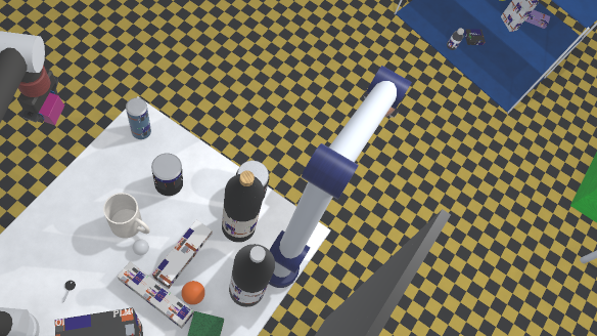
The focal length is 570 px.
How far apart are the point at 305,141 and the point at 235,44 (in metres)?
0.588

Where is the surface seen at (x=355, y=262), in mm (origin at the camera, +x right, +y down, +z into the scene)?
(231, 385, 2314)

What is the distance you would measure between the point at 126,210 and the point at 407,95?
5.399ft

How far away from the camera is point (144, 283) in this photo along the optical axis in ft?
4.382

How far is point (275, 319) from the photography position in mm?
2167

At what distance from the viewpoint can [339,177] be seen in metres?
0.963

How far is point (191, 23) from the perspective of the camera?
8.841ft

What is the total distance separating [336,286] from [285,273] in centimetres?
94.0

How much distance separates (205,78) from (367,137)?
5.336 feet

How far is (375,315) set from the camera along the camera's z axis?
3.458 ft

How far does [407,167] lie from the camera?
254.1 centimetres

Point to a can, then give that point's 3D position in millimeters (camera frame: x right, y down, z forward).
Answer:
(168,174), at (-319, 16, 1386)

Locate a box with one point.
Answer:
[182,254]

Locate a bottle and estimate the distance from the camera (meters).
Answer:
(241, 206), 1.241 meters

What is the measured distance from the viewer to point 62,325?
111.5cm

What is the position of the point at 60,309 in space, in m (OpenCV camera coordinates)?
(-0.559, 0.333, 1.317)

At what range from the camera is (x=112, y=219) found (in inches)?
56.09
